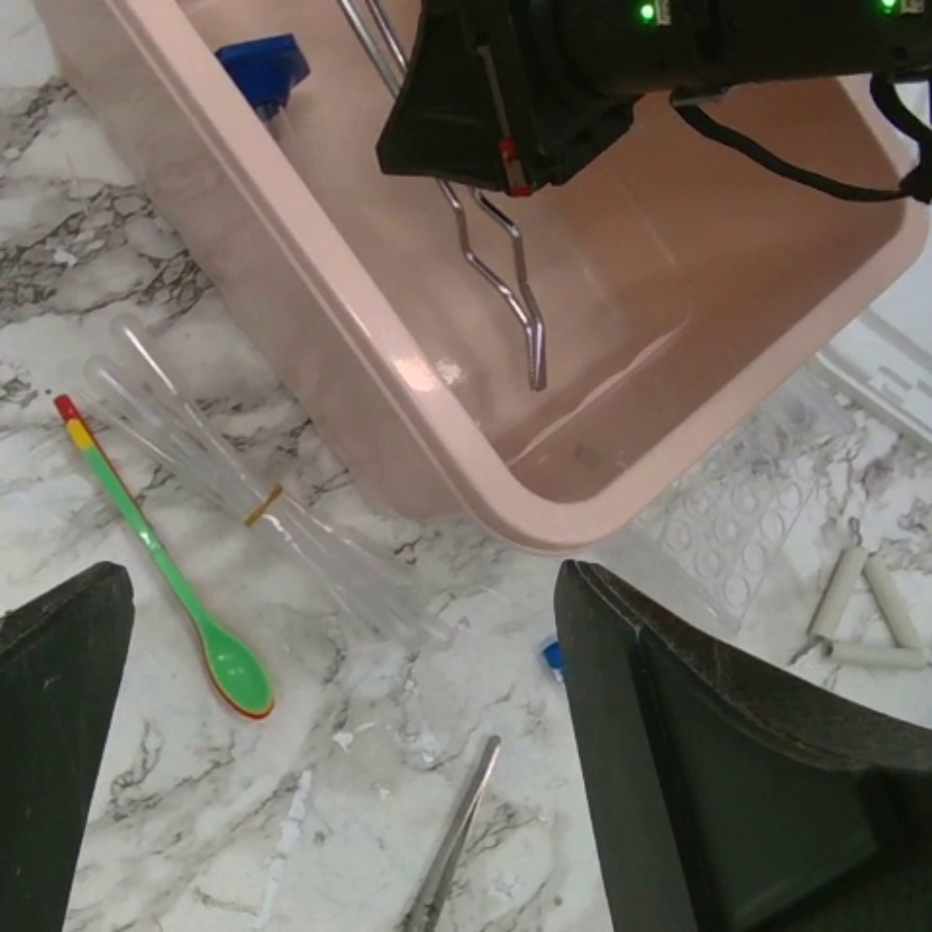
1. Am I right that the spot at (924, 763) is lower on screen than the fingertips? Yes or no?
Yes.
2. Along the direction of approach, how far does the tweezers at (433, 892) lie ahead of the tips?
I'd say 0.7 cm.
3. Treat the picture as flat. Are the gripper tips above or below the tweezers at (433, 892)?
The gripper tips appear above the tweezers at (433, 892) in the picture.
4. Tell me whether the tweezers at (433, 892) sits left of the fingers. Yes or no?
no
